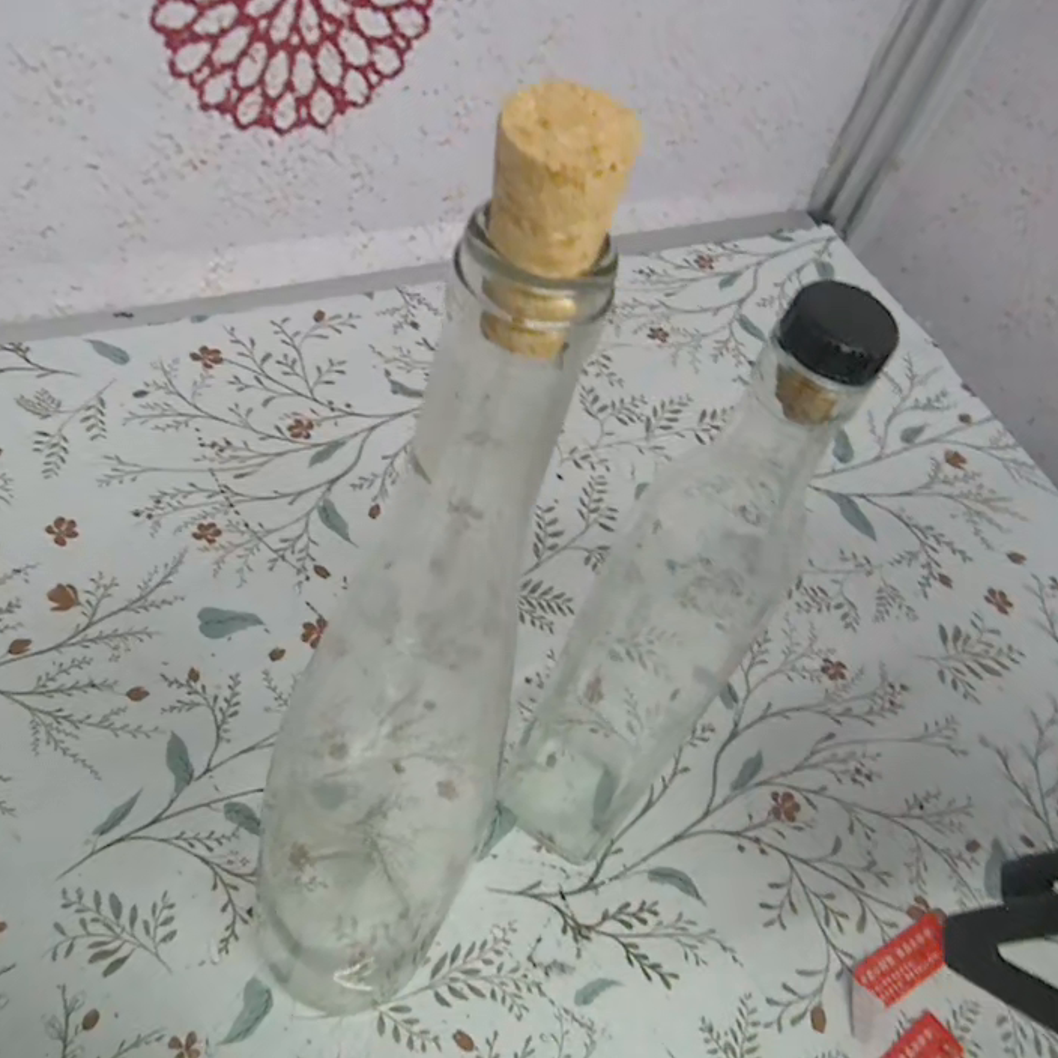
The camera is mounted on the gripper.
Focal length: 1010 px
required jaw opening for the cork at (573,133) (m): 0.020
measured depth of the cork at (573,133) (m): 0.155
